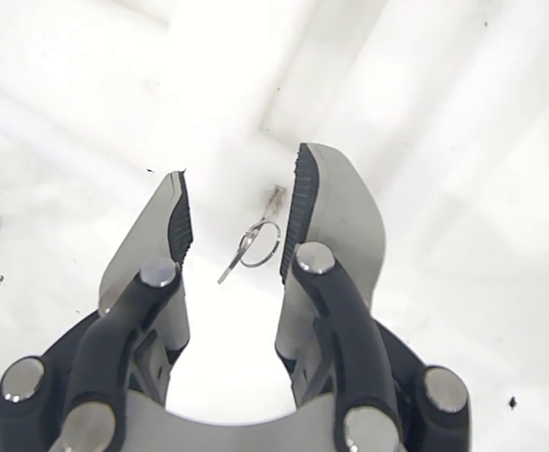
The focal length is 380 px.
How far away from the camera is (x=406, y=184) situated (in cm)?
15.2

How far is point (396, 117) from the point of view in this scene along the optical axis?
141mm

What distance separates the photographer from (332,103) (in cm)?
14.5

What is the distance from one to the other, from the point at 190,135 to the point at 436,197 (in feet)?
0.383

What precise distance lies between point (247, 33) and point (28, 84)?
12.1 centimetres

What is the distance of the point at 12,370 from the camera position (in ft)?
0.228

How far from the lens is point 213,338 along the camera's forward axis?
10.19 inches

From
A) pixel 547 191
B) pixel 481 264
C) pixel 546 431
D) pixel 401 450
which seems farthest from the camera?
pixel 546 431

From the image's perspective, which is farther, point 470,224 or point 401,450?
point 470,224

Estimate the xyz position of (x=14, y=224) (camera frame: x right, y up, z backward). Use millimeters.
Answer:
(-194, 0, -263)

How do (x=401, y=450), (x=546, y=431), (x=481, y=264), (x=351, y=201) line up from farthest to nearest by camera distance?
(x=546, y=431) > (x=481, y=264) > (x=351, y=201) > (x=401, y=450)

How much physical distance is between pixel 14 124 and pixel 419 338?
249 millimetres

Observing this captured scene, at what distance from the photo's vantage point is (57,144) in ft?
0.603

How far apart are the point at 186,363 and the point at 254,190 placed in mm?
167

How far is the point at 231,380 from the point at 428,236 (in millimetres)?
169

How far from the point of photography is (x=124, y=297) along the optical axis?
82 mm

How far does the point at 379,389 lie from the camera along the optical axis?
70 millimetres

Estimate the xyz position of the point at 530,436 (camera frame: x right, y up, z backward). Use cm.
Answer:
(14.4, -11.9, -22.7)

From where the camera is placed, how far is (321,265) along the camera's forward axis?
0.292 ft

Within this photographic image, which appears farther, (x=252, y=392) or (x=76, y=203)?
(x=252, y=392)

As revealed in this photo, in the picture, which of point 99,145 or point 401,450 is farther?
point 99,145

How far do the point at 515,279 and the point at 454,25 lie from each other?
0.408 feet

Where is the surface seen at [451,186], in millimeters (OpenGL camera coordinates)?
(79, 18, -172)
